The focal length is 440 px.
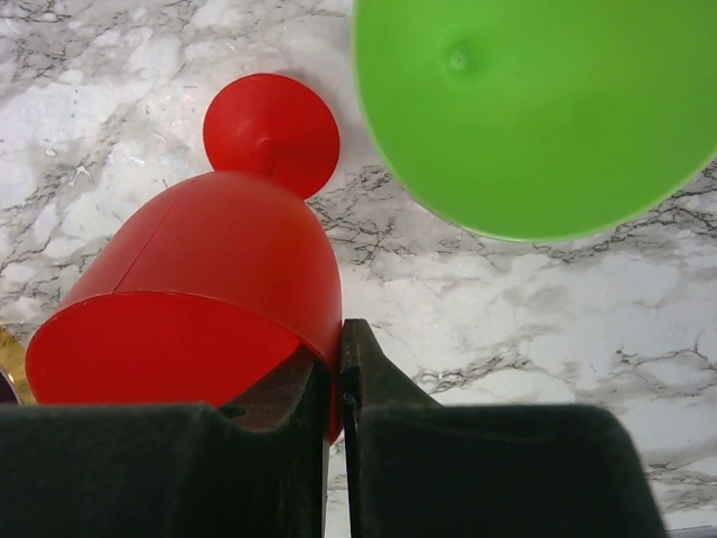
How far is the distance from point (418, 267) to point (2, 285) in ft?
0.91

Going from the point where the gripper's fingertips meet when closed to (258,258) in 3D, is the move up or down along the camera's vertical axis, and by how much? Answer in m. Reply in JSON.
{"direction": "up", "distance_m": 0.021}

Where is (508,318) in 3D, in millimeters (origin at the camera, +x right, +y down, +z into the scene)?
(99, 32, 297)

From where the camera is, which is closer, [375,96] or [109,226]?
[375,96]

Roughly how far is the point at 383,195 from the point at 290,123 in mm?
69

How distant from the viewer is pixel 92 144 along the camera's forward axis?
254 millimetres

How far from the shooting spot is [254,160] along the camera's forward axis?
0.23m

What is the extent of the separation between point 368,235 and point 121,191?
0.498ft

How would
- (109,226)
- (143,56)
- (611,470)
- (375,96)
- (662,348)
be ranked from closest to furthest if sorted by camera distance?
(611,470)
(375,96)
(143,56)
(109,226)
(662,348)

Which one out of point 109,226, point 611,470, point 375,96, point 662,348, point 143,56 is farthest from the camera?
point 662,348

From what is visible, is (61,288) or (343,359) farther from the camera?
(61,288)

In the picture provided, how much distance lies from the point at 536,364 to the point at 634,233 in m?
0.11

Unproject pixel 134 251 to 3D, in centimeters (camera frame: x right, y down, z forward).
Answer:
(-5.2, -0.4, 10.2)

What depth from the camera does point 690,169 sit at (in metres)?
0.09

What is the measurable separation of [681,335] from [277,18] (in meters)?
0.33

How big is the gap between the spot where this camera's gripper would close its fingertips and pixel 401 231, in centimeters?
13.5

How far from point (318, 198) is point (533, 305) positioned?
0.517ft

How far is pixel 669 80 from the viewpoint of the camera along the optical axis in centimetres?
9.2

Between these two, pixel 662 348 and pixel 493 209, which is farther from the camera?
pixel 662 348

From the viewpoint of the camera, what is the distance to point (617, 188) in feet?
0.32

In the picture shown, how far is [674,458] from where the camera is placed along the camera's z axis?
1.139 feet

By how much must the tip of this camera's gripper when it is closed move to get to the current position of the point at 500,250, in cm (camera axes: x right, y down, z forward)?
(9.5, -3.1, 12.8)

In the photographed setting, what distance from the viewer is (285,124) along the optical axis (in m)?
0.23

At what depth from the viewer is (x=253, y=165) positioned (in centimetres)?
23.3

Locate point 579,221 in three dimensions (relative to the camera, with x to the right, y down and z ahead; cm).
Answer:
(4.9, -1.1, 9.8)

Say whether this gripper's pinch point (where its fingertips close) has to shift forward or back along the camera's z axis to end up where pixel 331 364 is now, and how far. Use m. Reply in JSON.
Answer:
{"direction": "back", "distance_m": 0.041}

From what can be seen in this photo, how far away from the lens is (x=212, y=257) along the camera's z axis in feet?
0.33
